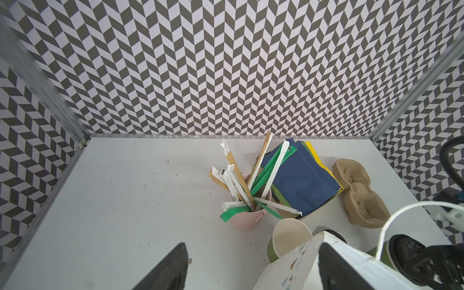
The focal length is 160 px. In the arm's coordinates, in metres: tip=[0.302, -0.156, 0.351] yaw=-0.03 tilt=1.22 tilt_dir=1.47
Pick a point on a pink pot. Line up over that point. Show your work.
Pink pot: pixel (245, 221)
Spot straight below the gripper: below the picture
Error right in the picture ≈ 0.048 m
Error up in the picture ≈ 0.124 m
Picture right, in the arm's axes = (cos(yaw), sin(yaw)) = (cos(-0.03), sin(-0.03)) = (1.000, -0.030)
Picture up, in the arm's axes = (-sin(yaw), cos(yaw)) = (0.030, 1.000)
Move = error right × picture right + error up × picture up = 0.048 × (1.000, -0.030) + 0.124 × (0.030, 1.000) = (0.052, 0.123) m
Goal = tip + move = (0.302, -0.156) + (0.052, 0.123) = (0.354, -0.033) m
Length of the move = √(0.052² + 0.123²) = 0.134 m
Already lined up (within 0.02 m)? 0.134 ≥ 0.02, so no
